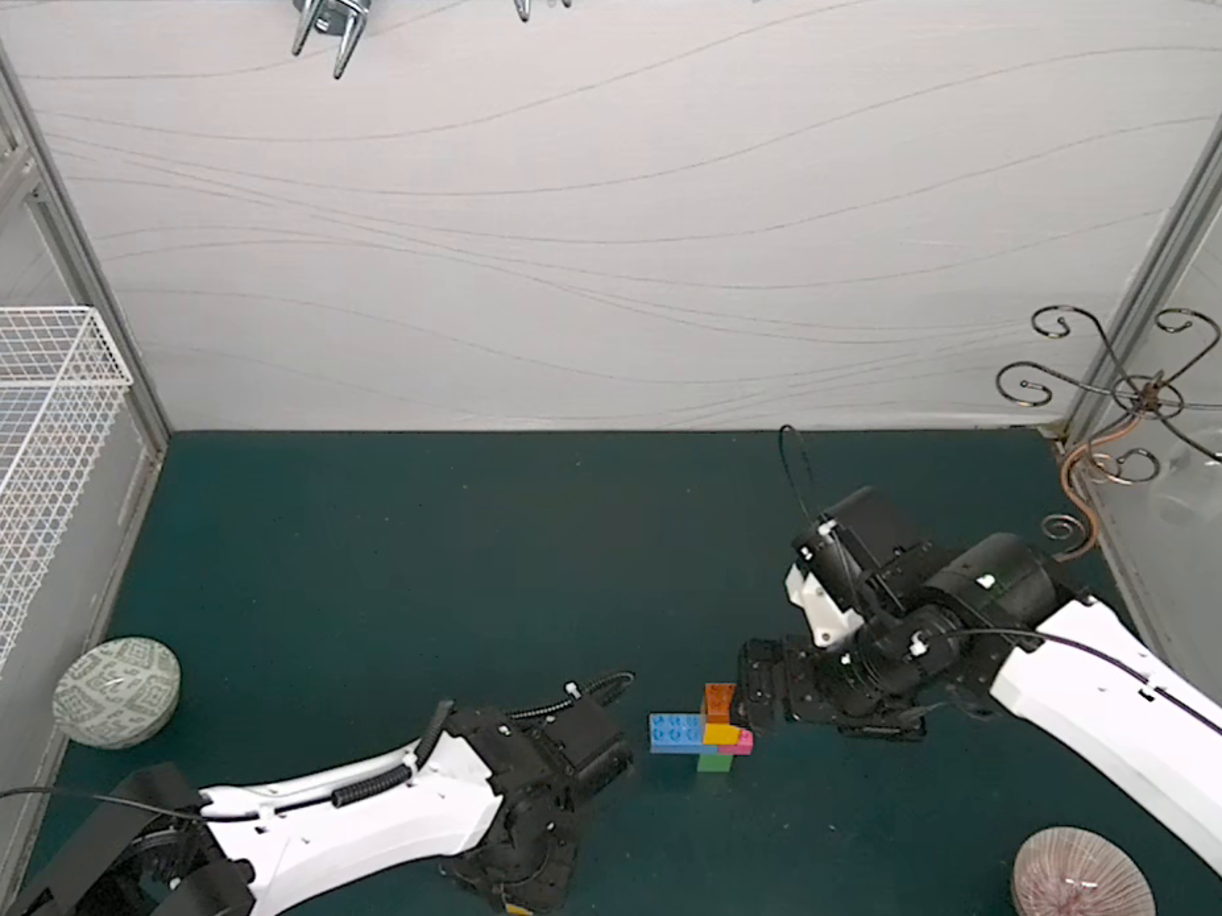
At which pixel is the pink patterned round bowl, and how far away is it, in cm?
(1078, 892), 85.0 cm
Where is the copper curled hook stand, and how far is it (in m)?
(1167, 389), 0.829 m
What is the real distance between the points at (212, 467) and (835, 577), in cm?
86.7
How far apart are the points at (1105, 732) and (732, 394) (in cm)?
79.3
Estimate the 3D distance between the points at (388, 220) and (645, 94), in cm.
30.8
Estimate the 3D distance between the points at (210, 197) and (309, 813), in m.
0.76
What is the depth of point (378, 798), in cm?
52.6
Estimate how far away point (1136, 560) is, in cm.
116.5
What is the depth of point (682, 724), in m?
0.91
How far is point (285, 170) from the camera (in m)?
0.99
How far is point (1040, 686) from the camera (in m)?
0.50
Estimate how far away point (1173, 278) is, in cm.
106.7
